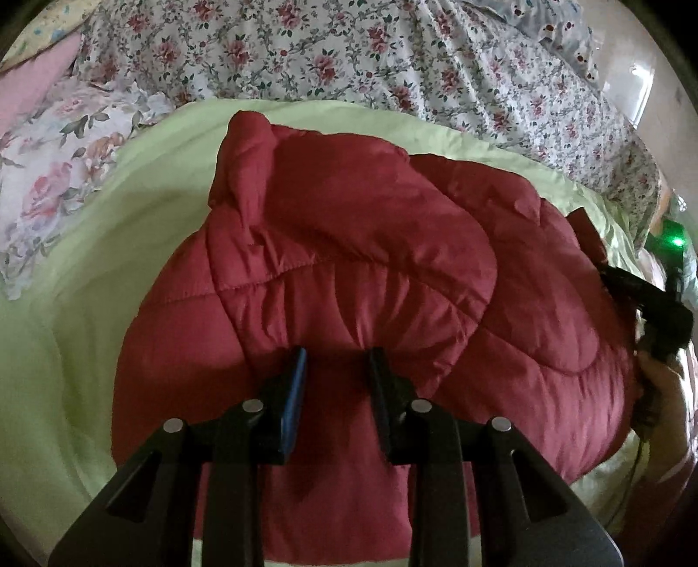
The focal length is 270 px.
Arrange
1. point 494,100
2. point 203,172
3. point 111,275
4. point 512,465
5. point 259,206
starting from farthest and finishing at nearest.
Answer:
point 494,100
point 203,172
point 111,275
point 259,206
point 512,465

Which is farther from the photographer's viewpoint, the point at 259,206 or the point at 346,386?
the point at 259,206

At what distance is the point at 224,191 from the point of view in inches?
5.84

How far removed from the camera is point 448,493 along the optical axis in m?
0.043

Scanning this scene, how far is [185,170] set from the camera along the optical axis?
0.935 feet

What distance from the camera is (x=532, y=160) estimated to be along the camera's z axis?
440 mm

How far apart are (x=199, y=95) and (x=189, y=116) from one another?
6.9cm

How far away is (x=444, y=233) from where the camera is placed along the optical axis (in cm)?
15.0

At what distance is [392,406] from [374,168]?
0.140 metres

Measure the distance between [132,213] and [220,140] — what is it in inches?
6.17

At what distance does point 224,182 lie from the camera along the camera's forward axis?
149mm

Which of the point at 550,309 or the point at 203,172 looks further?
the point at 203,172

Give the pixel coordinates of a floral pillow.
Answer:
(53, 175)

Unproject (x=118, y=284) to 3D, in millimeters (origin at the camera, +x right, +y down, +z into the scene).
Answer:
(-209, -1, 197)

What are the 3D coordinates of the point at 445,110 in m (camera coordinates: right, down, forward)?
(0.203, -0.327, 0.394)

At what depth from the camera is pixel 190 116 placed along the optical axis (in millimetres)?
322

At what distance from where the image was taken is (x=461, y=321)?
0.126 metres

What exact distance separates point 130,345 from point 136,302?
0.123 m
